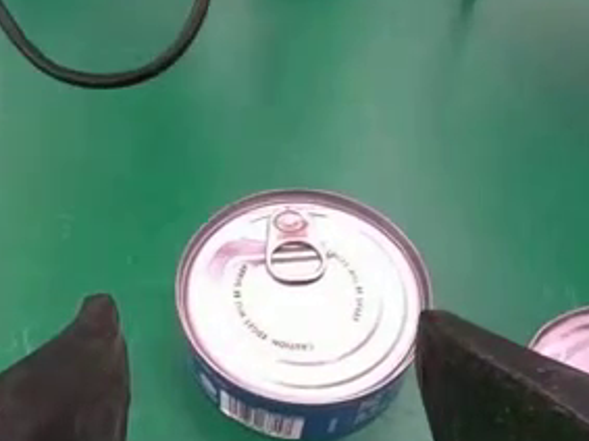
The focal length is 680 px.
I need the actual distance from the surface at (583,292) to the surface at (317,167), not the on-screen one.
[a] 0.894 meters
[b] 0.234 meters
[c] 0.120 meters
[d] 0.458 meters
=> [c]
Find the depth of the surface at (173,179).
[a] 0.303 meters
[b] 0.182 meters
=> [a]
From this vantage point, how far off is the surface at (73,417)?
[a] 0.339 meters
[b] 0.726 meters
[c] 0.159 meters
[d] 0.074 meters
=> [d]
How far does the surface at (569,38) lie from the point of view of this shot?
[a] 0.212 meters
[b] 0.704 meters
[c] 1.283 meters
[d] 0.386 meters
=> [d]
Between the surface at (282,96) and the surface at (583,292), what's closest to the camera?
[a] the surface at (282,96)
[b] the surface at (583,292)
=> [b]
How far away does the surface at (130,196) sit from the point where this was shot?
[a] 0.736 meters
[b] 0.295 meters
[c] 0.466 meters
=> [b]
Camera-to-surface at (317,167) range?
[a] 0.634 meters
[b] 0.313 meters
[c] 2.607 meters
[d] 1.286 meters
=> [b]
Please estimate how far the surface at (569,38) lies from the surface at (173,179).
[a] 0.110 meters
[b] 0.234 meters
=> [b]
